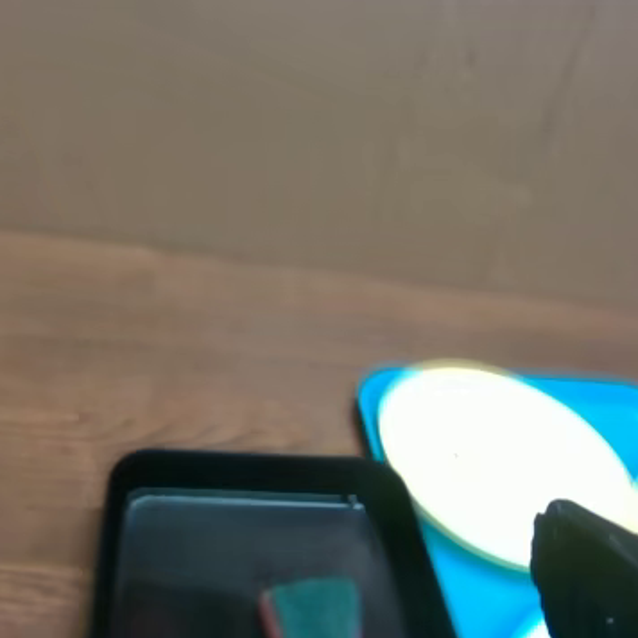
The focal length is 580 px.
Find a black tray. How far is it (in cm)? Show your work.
Pixel: (228, 524)
Edges: (101, 544), (422, 544)
Apparent size = 422 - 101 = 321 px
Actual size: about 19.3 cm
Distance = focal length * actual size / apparent size = 580 * 19.3 / 321 = 34.9 cm
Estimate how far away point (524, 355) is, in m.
0.580
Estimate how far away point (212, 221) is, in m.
0.616
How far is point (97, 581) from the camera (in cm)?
32.4
